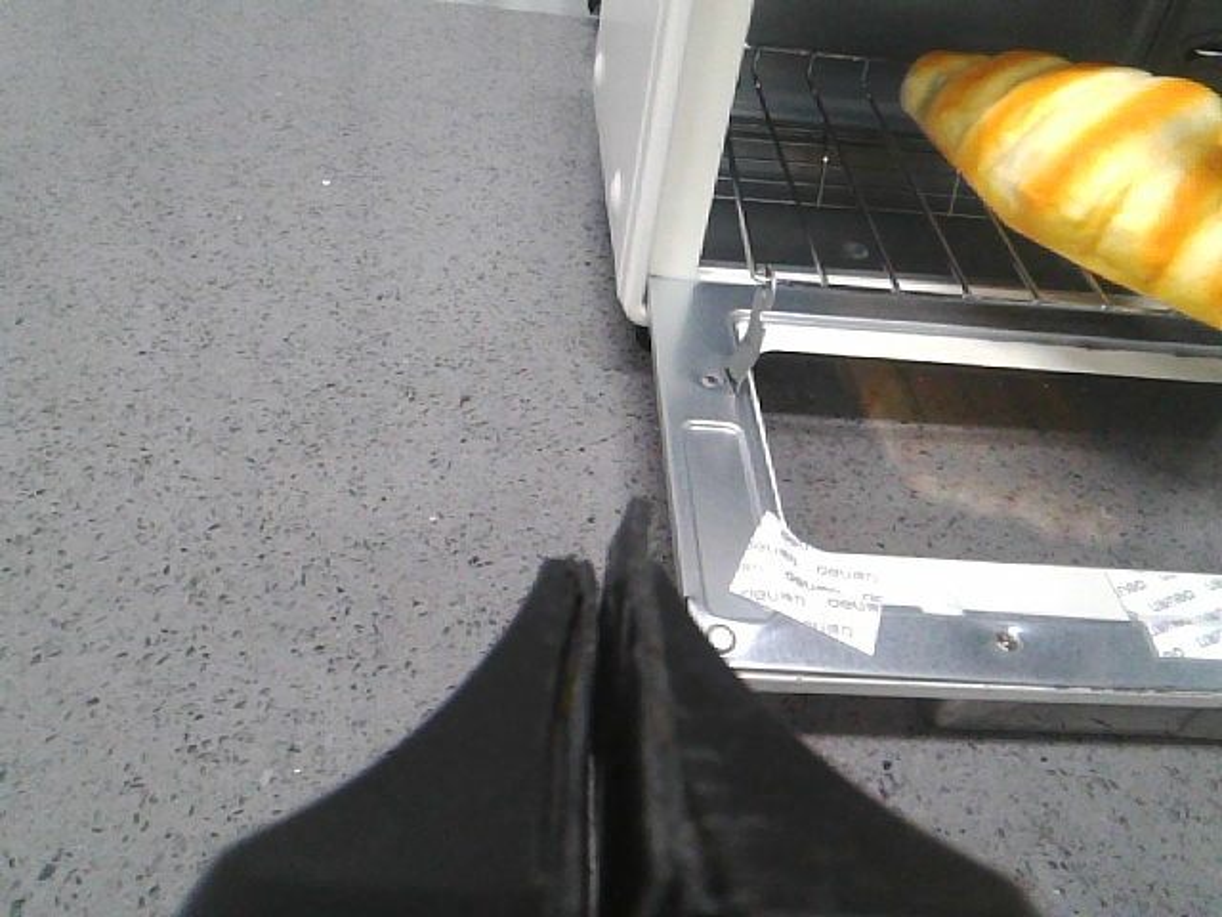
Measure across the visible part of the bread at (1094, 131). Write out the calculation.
Real size ≈ 6.5 cm
Edges: (1044, 243), (1123, 67)
Size in the image = sqrt((1123 - 1044)^2 + (243 - 67)^2) = 193 px
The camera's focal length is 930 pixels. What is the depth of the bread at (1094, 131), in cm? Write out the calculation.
Depth = focal length * real size / size in the image = 930 * 6.5 / 193 = 31.3 cm
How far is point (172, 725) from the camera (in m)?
0.23
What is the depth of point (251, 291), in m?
0.37
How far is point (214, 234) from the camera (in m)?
0.40
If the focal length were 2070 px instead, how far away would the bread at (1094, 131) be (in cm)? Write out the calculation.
Depth = focal length * real size / size in the image = 2070 * 6.5 / 193 = 69.7 cm
